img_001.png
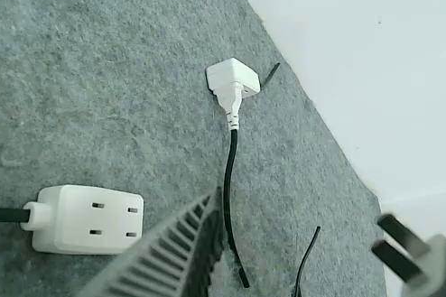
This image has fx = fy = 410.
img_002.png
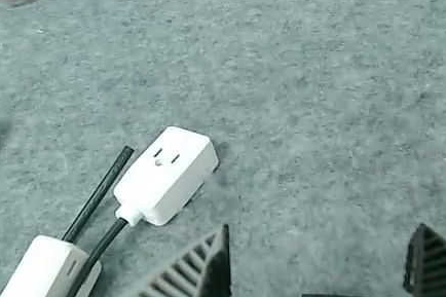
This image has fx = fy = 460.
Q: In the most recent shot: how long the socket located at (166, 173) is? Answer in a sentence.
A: It's about 55 millimetres long.
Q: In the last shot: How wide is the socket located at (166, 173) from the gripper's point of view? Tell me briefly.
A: About 33 millimetres.
